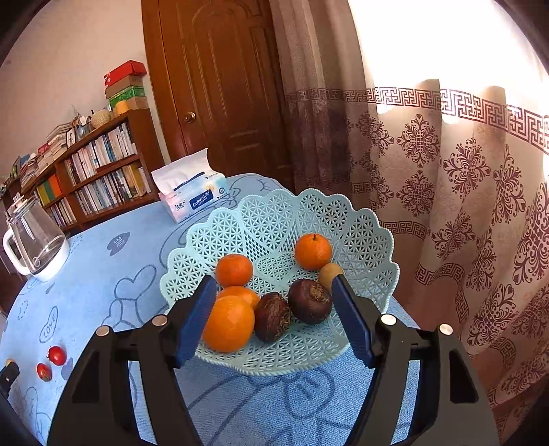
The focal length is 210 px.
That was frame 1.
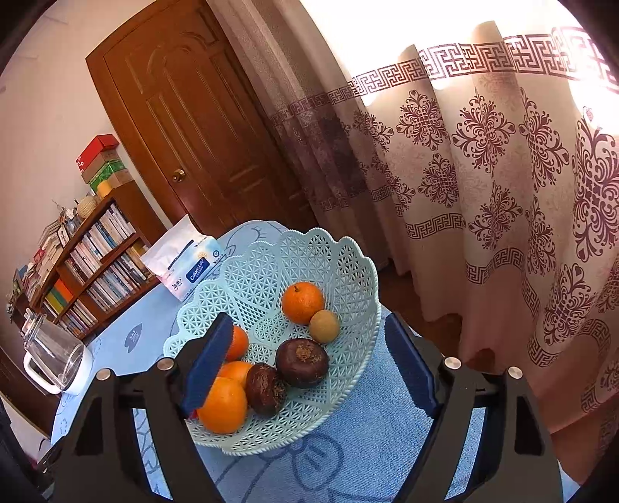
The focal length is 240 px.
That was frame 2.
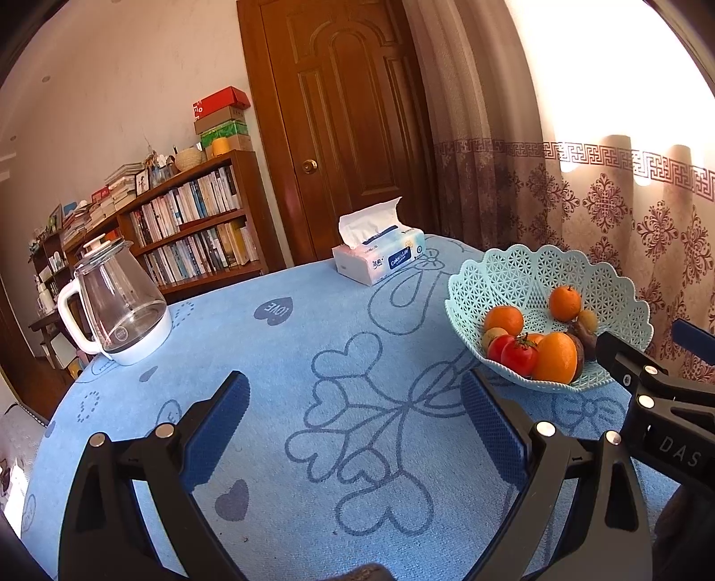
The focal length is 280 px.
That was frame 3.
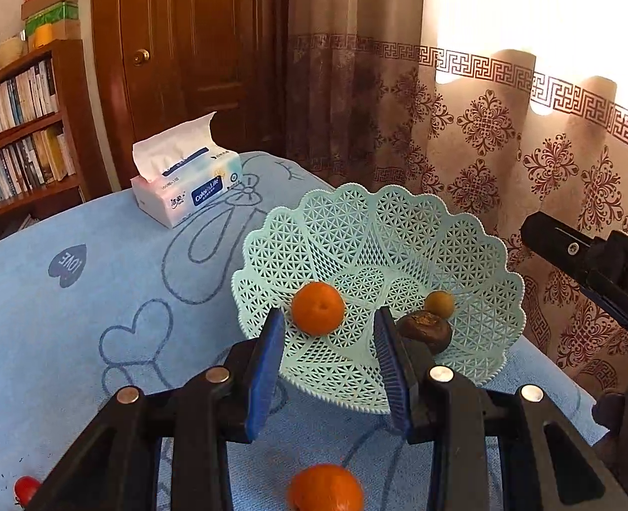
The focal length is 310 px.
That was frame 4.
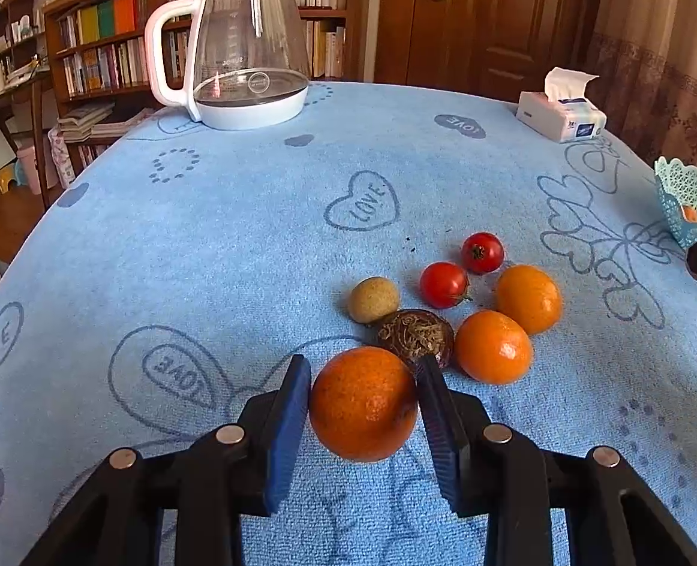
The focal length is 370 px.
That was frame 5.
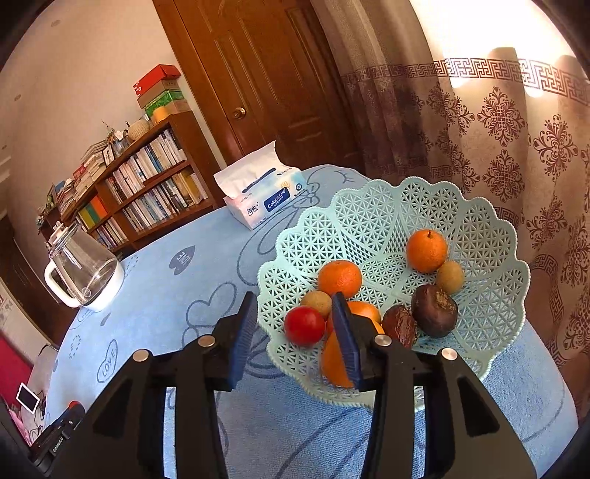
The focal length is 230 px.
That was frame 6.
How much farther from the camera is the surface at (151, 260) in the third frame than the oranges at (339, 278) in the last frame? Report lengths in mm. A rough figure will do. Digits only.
1058
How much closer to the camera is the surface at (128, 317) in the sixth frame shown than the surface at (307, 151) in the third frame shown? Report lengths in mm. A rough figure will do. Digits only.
889
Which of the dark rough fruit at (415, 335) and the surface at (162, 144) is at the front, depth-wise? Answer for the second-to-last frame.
dark rough fruit at (415, 335)
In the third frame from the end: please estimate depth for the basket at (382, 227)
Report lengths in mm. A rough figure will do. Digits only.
300
